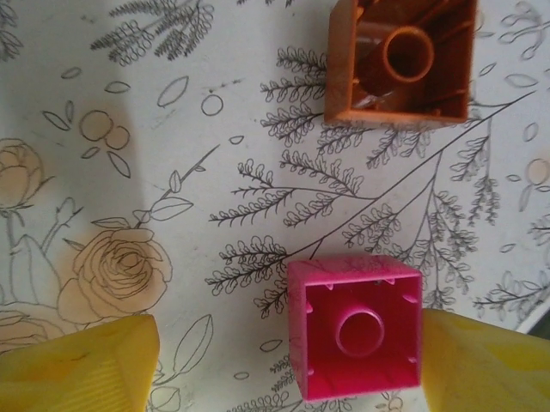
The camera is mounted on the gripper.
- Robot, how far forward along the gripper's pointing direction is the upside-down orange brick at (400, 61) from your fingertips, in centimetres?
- 2.9 centimetres
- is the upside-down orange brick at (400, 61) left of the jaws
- no
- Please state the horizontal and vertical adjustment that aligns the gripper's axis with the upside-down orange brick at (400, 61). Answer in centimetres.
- right: 3.1 centimetres, up: 6.8 centimetres
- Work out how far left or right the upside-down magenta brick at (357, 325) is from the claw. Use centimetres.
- right: 2.0 centimetres
